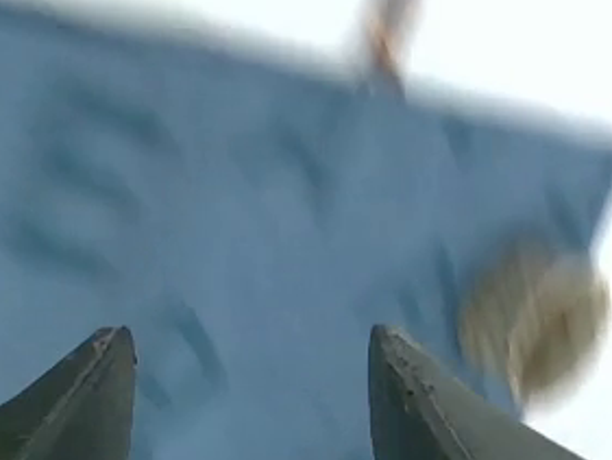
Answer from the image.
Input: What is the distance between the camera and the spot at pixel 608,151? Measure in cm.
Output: 44.1 centimeters.
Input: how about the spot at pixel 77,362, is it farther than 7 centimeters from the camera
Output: Yes.
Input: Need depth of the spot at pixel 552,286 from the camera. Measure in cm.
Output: 45.1 centimeters.
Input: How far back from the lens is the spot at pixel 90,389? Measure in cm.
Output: 11.0 centimeters.
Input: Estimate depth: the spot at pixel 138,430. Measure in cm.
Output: 31.3 centimeters.
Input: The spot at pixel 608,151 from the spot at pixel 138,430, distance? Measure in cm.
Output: 27.5 centimeters.
